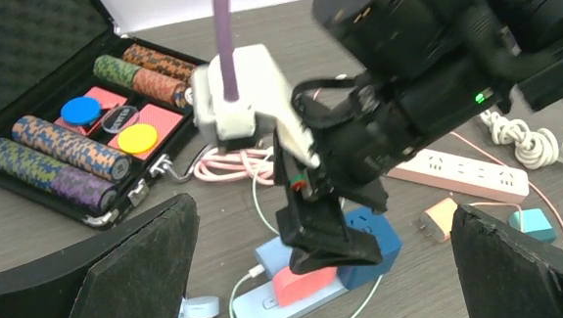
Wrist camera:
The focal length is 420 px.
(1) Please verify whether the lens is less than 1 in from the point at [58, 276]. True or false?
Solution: False.
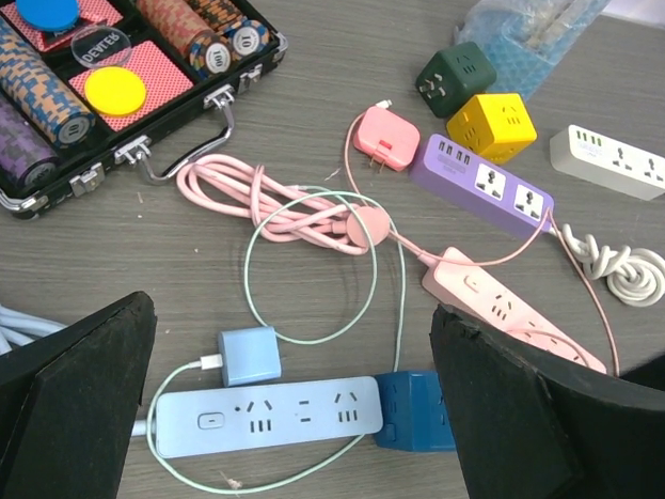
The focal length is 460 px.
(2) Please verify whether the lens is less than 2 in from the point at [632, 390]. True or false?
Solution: False.
